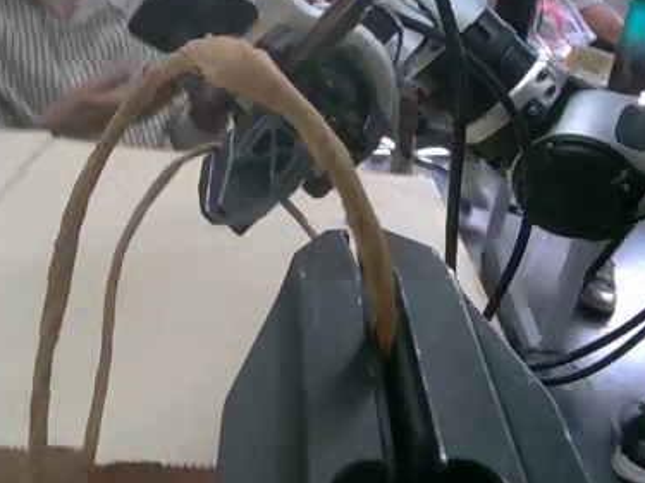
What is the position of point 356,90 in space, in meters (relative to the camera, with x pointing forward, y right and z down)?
(0.308, 0.016, -0.069)

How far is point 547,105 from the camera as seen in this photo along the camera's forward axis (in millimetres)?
373

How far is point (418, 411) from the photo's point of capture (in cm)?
6.2

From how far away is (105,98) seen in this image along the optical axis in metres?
0.931

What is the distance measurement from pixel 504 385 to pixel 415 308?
0.012 metres

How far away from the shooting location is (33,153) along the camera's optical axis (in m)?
0.765

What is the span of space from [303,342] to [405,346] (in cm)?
1.0

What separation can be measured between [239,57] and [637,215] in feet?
1.122

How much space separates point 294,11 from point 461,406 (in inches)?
10.15

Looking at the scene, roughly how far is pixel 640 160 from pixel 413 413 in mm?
337

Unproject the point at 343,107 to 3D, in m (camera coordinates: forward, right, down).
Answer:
(0.309, 0.010, -0.062)

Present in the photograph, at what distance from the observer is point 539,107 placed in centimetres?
37.3

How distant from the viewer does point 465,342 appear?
68 millimetres

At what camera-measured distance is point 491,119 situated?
0.376 metres

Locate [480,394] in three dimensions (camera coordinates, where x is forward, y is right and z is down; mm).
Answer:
(64, 14, 14)

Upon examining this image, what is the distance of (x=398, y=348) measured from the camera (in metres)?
0.069

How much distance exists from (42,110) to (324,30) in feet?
2.493

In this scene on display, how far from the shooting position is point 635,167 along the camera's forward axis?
0.357 metres
